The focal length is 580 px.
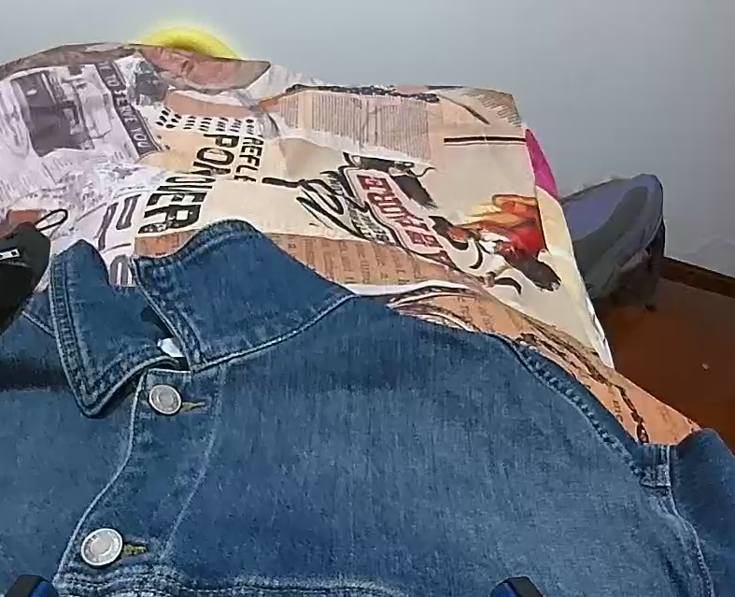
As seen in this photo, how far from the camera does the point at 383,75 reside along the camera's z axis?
142.4 centimetres

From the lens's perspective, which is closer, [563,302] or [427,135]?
[563,302]

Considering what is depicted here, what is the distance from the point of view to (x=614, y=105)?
1475 millimetres

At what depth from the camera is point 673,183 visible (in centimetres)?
161.8

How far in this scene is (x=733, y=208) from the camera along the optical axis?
1.662 metres

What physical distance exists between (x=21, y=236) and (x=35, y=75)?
0.347 m

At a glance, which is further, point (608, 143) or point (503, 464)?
point (608, 143)

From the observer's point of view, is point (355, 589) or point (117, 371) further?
point (117, 371)

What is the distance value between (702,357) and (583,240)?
20.49 inches

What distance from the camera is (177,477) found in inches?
8.35

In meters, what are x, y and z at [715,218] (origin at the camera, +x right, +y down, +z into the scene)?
(1.175, -0.335, 1.687)

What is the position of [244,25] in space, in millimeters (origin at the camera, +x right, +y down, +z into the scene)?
(-271, -699, 1315)

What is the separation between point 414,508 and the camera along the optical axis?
208 millimetres

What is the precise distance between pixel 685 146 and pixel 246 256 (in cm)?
168.9

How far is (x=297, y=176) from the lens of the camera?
0.618 metres

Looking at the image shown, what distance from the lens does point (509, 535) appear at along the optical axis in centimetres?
20.6

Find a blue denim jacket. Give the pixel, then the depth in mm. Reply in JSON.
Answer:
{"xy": [334, 561], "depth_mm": 170}

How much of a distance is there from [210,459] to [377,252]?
0.187 m

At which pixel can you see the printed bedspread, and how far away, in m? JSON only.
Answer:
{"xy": [334, 159], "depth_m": 0.654}
